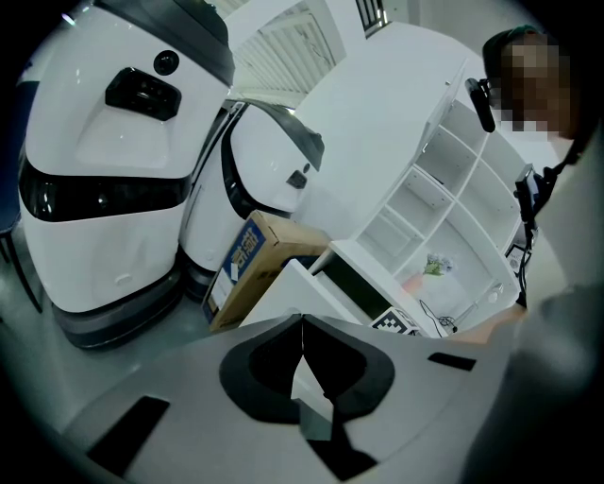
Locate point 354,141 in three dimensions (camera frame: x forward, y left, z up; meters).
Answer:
(0.857, -0.385, 0.737)

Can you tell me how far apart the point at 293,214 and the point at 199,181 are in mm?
688

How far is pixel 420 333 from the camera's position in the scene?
0.28 meters

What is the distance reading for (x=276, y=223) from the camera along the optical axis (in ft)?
1.51

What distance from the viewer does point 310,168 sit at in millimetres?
682

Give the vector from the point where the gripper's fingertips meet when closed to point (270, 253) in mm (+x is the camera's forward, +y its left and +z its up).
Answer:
(296, 95, 26)

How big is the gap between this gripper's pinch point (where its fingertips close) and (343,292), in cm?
39.3

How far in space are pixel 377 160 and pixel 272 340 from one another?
3.581 feet

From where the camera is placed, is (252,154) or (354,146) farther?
(354,146)

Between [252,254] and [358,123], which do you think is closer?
[252,254]

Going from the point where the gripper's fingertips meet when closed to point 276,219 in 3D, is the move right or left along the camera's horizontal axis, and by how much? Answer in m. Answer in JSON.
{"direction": "left", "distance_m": 0.091}

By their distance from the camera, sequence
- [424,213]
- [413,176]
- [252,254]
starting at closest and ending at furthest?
[252,254] < [413,176] < [424,213]

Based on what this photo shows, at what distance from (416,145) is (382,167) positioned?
0.983 feet

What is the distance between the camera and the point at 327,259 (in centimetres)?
45.3

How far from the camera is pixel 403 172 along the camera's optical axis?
55.6cm

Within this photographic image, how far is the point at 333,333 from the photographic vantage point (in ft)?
0.25

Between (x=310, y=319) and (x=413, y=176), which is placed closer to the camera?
(x=310, y=319)

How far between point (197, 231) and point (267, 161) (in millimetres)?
435

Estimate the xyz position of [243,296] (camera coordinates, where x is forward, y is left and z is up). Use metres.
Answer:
(0.512, 0.222, -0.201)

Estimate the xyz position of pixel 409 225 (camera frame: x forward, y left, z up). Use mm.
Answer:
(568, -504, 88)

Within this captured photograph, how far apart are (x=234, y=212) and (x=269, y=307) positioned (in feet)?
1.51

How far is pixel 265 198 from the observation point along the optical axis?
0.59 m

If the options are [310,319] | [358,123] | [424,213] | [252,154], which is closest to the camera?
[310,319]

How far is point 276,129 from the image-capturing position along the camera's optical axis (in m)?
0.45

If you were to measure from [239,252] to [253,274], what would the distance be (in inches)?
3.62

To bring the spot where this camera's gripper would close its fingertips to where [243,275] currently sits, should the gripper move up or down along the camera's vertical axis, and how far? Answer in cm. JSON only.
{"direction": "down", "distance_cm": 5.0}

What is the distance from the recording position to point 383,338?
64 millimetres
